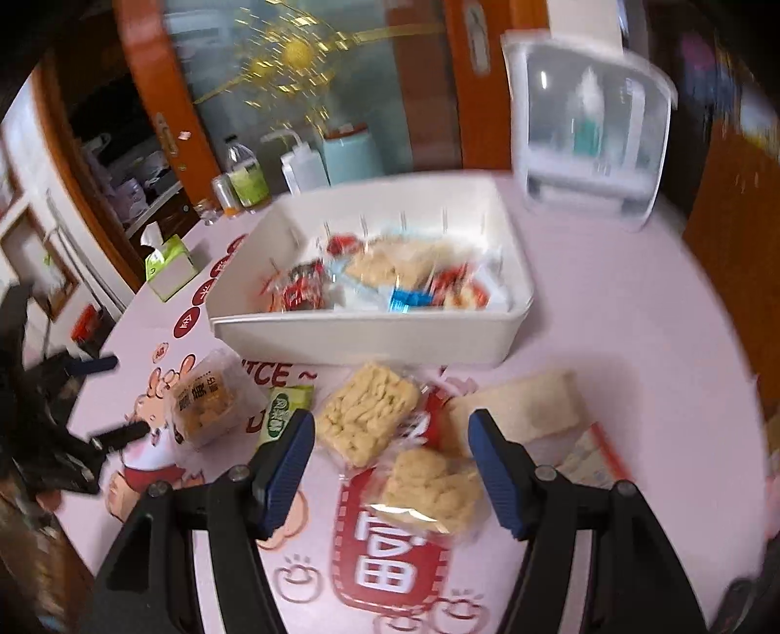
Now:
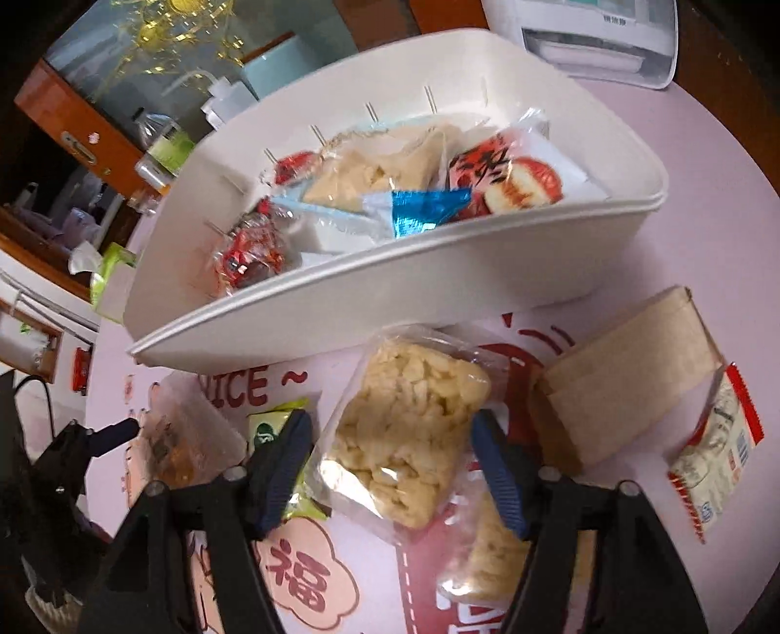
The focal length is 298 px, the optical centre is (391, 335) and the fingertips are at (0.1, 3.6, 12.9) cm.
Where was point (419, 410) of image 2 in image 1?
[377, 399]
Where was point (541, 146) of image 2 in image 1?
[484, 277]
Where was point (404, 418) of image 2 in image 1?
[369, 400]
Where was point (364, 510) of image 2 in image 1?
[330, 448]
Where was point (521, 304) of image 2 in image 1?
[450, 361]
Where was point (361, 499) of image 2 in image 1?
[332, 440]
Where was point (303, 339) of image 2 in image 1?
[320, 351]
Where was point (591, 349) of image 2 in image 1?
[486, 394]
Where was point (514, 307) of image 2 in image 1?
[446, 362]
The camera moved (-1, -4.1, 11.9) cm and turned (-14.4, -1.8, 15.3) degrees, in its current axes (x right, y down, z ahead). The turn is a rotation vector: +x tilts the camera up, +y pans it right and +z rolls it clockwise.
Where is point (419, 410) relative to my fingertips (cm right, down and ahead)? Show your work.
Same point in image 1: (377, 399)
Lens distortion: small
Corrected for the turn = (377, 399) rotated by (14.4, 1.8, -15.3) degrees = (394, 324)
Parallax in y = 324 - 410 = -86 px
Pixels from centre = 324 - 335 = -11 px
Depth = (focal length × move down - pixels from centre × move ahead) / parallax = (298 × (-4.1) - (-11) × 11.9) / (-86) = (-1221.8 - (-130.9)) / (-86) = -1090.9 / (-86) = 12.7 cm
Right of the camera = (x - centre x) × depth / focal length = (419 - 391) × 12.7 / 298 = 1.2 cm
Down from the camera = (y - centre y) × depth / focal length = (410 - 335) × 12.7 / 298 = 3.2 cm
Offset = (right, down, depth) - fingertips = (1.2, 3.2, 12.7) - (0.1, 3.6, 12.9) = (1.1, -0.4, -0.2) cm
Would the fingertips close on that exact spot? yes
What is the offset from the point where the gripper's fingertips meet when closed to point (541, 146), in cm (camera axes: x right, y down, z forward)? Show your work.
Same point in image 1: (484, 277)
Lens distortion: too large to triangulate
Estimated depth ≈ 11.9 cm
Right of the camera ≈ 7.9 cm
Down from the camera ≈ -10.0 cm
Offset = (right, down, depth) - fingertips = (7.9, -10.0, 11.9) - (0.1, 3.6, 12.9) = (7.8, -13.6, -1.0) cm
Would the fingertips close on that exact spot? no
